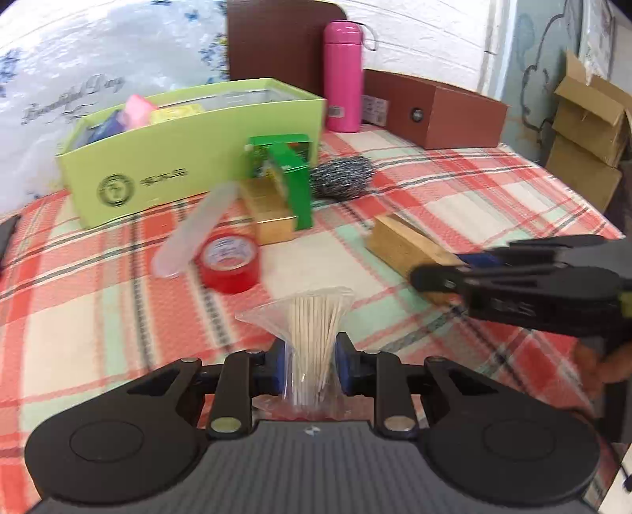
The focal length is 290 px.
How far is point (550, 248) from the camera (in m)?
0.151
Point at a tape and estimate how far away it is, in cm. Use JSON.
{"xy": [229, 265], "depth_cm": 19.0}
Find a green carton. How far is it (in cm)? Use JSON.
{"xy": [130, 172], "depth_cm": 22.5}
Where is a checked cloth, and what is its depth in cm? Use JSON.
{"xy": [86, 320], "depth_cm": 16.2}
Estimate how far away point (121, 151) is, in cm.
20.7
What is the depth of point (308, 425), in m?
0.062
